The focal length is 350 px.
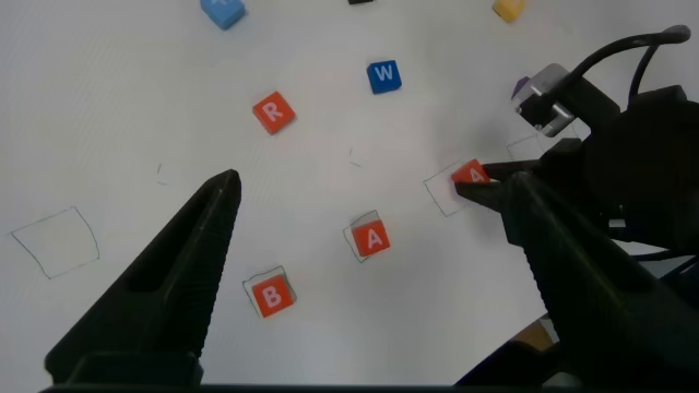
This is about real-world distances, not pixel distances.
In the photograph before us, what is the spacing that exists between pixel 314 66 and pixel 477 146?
211 mm

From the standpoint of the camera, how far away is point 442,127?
0.407 m

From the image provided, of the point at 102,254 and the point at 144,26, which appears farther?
the point at 144,26

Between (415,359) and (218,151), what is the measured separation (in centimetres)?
29.1

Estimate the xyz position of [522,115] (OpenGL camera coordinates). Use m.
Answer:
(0.127, 0.057, -0.248)

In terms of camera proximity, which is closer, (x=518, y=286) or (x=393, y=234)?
(x=393, y=234)

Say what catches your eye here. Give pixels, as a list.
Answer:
- yellow block (507, 9)

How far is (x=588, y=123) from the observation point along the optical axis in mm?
235

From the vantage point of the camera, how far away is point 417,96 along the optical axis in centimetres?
40.2

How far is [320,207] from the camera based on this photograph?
1.174 ft

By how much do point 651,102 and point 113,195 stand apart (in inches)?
15.58

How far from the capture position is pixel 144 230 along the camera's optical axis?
0.313 meters

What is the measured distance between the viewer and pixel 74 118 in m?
0.308

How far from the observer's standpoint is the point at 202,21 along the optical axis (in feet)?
1.135

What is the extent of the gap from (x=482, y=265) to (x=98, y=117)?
415 millimetres

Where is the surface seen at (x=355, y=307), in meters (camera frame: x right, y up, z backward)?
(0.013, -0.113, -0.356)

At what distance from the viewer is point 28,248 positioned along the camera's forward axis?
0.289 metres

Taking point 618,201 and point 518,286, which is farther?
point 518,286
